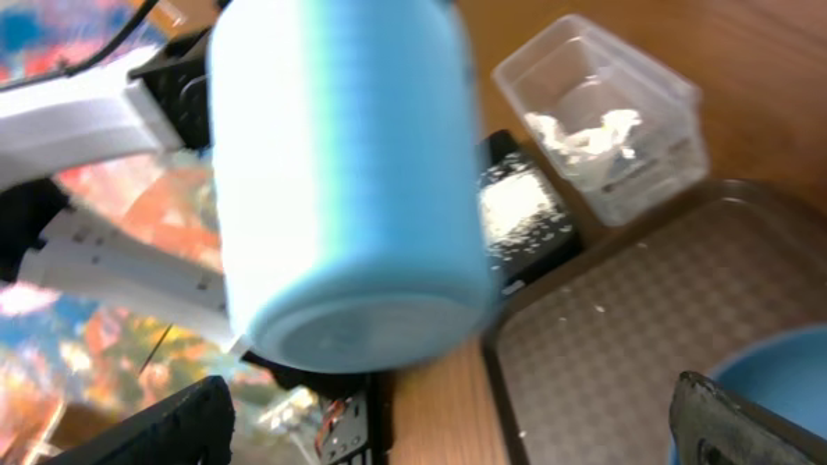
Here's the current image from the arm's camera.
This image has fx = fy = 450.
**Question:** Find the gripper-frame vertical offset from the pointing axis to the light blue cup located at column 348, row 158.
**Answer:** up by 5.0 cm

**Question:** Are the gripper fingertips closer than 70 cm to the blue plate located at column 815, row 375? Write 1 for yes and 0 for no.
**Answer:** 1

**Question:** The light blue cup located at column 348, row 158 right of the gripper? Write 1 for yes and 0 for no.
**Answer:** 0

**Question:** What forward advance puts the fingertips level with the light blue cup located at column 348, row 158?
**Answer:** 1.7 cm

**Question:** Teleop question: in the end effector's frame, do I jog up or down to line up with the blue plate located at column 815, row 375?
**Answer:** down

